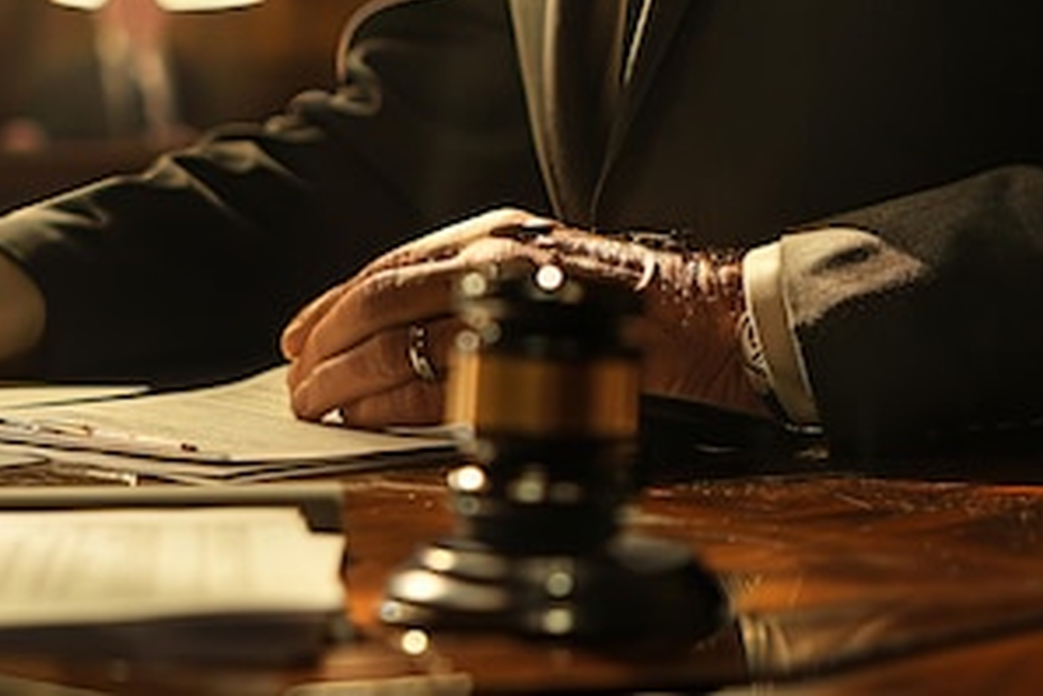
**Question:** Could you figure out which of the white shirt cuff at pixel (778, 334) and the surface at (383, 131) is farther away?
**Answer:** The surface at (383, 131).

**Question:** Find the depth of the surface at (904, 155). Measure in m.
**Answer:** About 1.450 m.

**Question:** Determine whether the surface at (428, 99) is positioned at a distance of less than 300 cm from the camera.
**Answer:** Yes.

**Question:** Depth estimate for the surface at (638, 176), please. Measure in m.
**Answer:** About 1.525 m.

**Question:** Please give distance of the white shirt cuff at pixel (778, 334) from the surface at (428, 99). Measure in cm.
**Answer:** About 44.7 cm.

